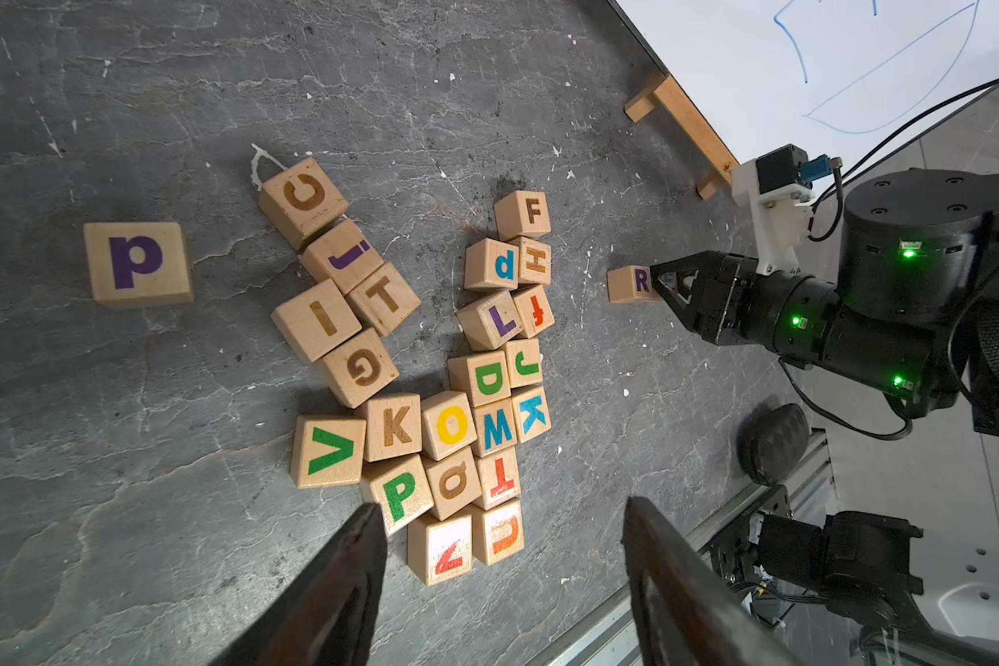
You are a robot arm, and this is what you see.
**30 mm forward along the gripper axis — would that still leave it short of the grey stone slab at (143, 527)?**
yep

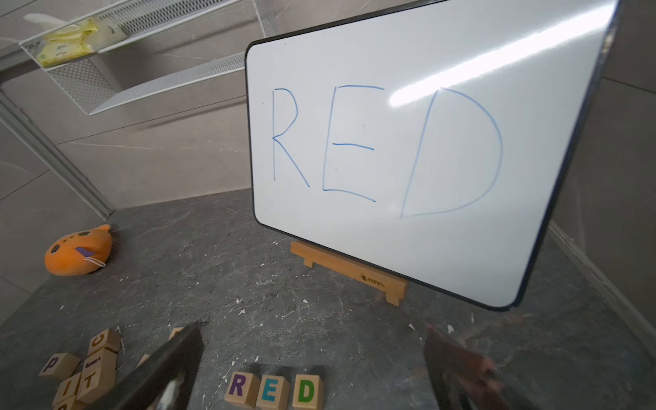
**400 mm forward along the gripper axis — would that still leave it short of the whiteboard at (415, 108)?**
nope

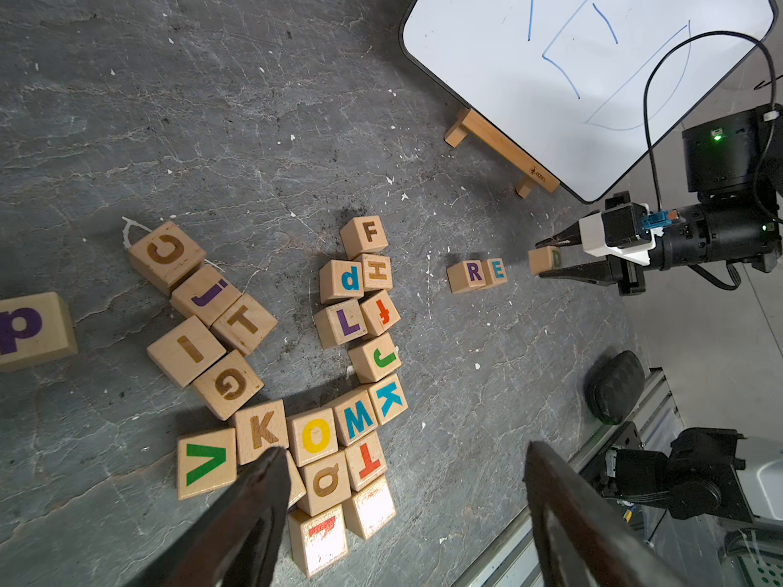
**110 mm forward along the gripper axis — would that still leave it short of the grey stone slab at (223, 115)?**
yep

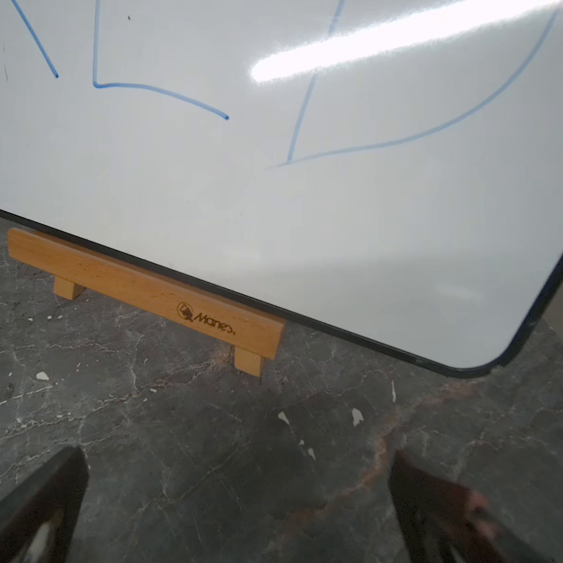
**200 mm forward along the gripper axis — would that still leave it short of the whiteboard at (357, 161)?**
nope

